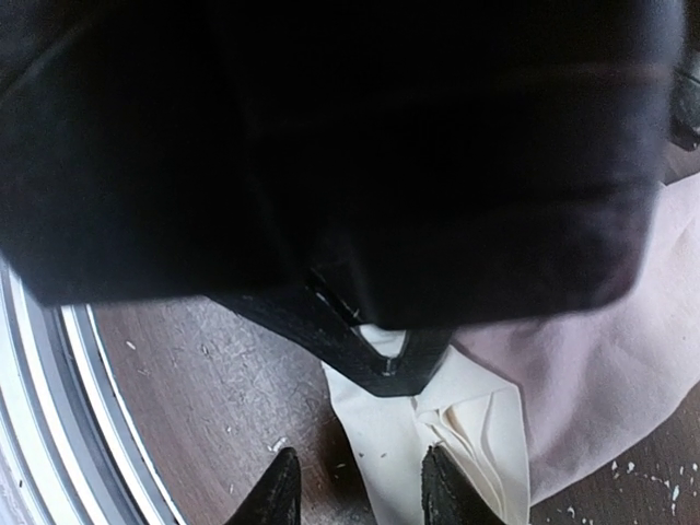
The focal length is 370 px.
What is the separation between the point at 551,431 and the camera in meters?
0.106

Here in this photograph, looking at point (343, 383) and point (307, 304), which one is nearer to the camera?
point (307, 304)

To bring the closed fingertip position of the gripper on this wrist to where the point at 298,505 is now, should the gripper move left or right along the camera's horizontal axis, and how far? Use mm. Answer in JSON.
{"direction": "left", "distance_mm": 18}

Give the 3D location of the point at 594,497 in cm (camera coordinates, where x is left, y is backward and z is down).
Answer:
(-9.3, -10.3, 9.2)

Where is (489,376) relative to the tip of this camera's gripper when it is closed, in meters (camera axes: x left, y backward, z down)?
(-0.040, -0.013, -0.019)

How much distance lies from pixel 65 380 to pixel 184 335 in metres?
0.079

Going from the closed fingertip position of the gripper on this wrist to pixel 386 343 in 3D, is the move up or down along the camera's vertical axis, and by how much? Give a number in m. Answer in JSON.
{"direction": "up", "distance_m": 0.032}

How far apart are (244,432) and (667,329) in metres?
0.158

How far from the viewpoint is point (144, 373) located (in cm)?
11.6

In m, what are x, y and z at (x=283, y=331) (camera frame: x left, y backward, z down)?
(0.016, -0.080, 0.016)

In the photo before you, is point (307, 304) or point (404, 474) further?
point (404, 474)

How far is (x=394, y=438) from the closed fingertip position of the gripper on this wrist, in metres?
0.017

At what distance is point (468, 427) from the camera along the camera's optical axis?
10.0 centimetres

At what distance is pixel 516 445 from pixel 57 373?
18.7 cm

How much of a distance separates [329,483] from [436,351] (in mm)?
65

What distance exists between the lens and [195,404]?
0.374ft

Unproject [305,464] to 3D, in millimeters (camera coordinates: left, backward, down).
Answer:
(16, -110, 68)

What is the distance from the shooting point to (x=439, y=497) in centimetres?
6.8

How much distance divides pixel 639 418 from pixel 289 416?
0.130 m

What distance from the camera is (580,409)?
10.7 centimetres

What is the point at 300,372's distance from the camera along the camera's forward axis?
115 millimetres

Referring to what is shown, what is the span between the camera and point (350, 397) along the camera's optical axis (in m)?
0.110

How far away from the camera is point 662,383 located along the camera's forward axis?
0.336 feet

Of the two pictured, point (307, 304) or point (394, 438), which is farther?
point (394, 438)
